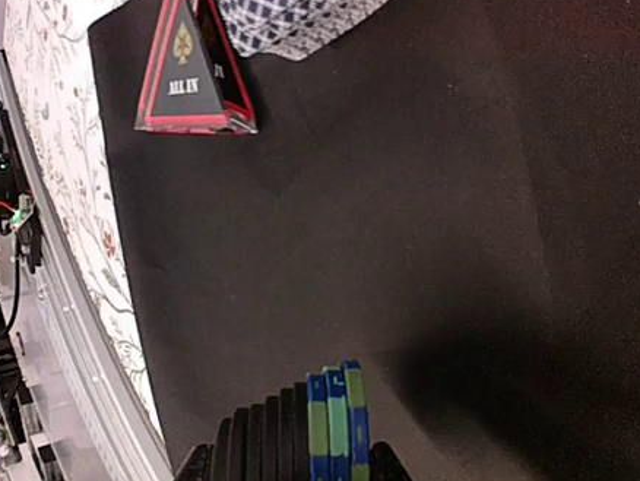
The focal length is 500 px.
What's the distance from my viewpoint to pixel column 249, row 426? Estimated at 0.08 m.
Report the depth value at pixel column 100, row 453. The camera is 0.39 m from pixel column 100, row 453.
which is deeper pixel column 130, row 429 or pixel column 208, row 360 I'd go with pixel column 130, row 429.
